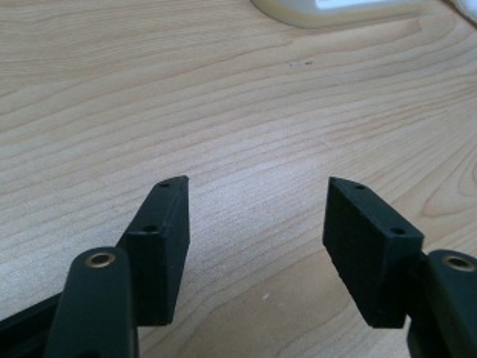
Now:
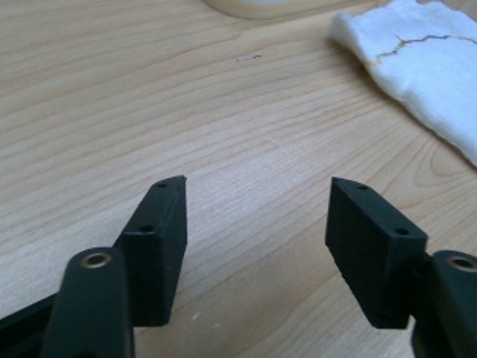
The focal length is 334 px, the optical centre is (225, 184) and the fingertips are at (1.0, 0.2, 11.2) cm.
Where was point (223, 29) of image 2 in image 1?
[276, 35]
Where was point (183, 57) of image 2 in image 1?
[242, 58]
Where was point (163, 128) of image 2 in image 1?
[226, 123]
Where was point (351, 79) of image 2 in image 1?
[395, 90]
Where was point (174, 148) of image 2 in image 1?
[238, 142]
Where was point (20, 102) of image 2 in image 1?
[97, 89]
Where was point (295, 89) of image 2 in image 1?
[344, 97]
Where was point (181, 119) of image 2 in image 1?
[243, 116]
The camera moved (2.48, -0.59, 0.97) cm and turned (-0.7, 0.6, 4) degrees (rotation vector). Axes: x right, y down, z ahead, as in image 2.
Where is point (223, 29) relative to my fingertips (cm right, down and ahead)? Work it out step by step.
In image 1: (276, 35)
Lens distortion: small
Without the rotation = (276, 35) rotated by (0.7, -0.6, -4) degrees = (262, 27)
Shift in x = 262 - 223 = 39 px
Pixels from centre = 262 - 225 = 37 px
Depth = (focal length * move right - pixels from centre * move ahead) / shift = (334 * 2.48 - 37 * 0.97) / 39 = (828.32 - 35.89) / 39 = 792.43 / 39 = 20.3 cm
Right of the camera = (x - centre x) * depth / focal length = (223 - 225) * 20.3 / 334 = -0.1 cm
Down from the camera = (y - centre y) * depth / focal length = (29 - 184) * 20.3 / 334 = -9.4 cm
From the fingertips = (right, down, depth) - fingertips = (-0.1, -9.4, 20.3) - (1.0, 0.2, 11.2) = (-1.1, -9.6, 9.1) cm
Would closing now pinch that exact spot? no
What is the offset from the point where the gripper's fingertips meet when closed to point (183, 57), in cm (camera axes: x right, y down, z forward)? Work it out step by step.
In image 1: (242, 58)
Lens distortion: small
Without the rotation = (242, 58) rotated by (0.7, -0.6, -4) degrees = (230, 53)
Shift in x = 230 - 183 = 47 px
Pixels from centre = 230 - 225 = 5 px
Depth = (focal length * move right - pixels from centre * move ahead) / shift = (334 * 2.48 - 5 * 0.97) / 47 = (828.32 - 4.85) / 47 = 823.47 / 47 = 17.5 cm
Right of the camera = (x - centre x) * depth / focal length = (183 - 225) * 17.5 / 334 = -2.2 cm
Down from the camera = (y - centre y) * depth / focal length = (57 - 184) * 17.5 / 334 = -6.7 cm
From the fingertips = (right, down, depth) - fingertips = (-2.2, -6.7, 17.5) - (1.0, 0.2, 11.2) = (-3.2, -6.9, 6.3) cm
Would closing now pinch that exact spot? no
